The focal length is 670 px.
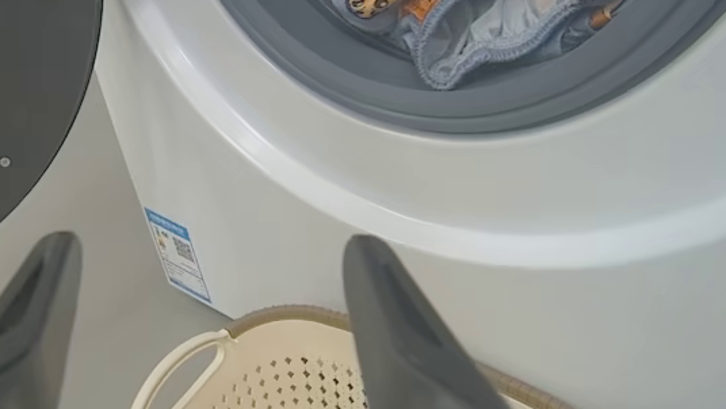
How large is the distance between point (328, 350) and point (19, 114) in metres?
0.298

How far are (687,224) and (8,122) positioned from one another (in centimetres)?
41.0

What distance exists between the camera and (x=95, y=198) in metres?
0.913

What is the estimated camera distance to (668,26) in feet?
1.044

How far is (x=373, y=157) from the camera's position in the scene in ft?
1.514

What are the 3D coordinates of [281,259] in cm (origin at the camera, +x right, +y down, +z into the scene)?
(-7.0, 4.5, 56.1)

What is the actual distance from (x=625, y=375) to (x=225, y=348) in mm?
266

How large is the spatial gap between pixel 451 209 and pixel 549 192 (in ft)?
0.212

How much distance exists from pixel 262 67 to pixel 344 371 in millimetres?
248

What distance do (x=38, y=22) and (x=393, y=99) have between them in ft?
0.801

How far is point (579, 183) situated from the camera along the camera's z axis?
0.390 metres

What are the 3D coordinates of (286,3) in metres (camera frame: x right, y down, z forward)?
(-0.053, -0.138, 0.455)

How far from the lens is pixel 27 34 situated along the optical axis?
416mm

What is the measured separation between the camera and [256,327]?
0.526m

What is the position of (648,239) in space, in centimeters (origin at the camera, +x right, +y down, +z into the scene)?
(13.6, 1.7, 37.3)

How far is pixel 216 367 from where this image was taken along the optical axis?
0.509m

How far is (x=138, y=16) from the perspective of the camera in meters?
0.492

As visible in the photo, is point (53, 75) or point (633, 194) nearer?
point (633, 194)

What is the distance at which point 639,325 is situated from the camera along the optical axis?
0.398 meters
